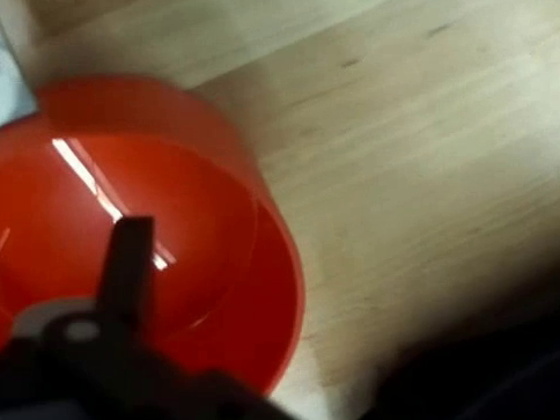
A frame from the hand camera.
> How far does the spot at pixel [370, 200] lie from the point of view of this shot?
23.9 cm
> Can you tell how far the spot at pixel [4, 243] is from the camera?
22.5 cm
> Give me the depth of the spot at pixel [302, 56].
21.8 cm
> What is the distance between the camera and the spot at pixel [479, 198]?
24.5 cm
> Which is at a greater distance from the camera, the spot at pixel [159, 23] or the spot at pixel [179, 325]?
the spot at pixel [179, 325]
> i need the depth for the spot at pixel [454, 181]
24.1 cm
